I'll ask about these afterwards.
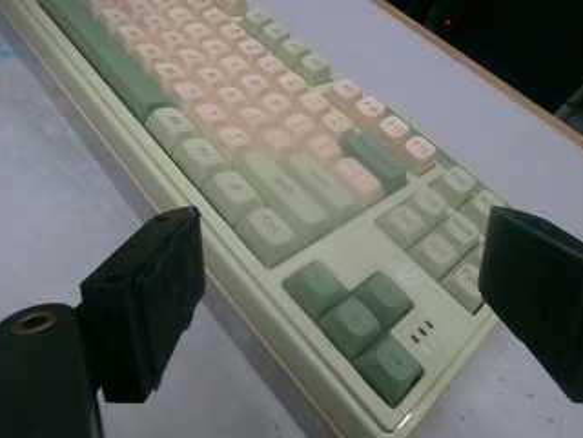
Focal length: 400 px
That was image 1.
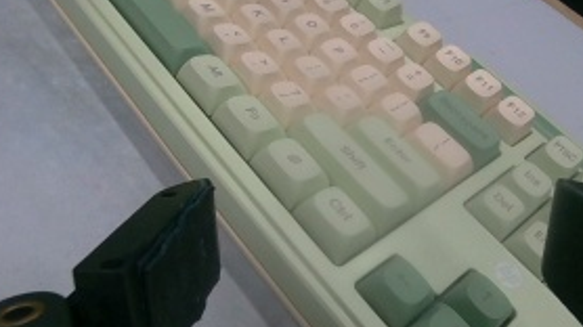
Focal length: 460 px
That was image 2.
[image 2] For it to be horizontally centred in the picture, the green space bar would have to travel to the right.
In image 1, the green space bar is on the left.
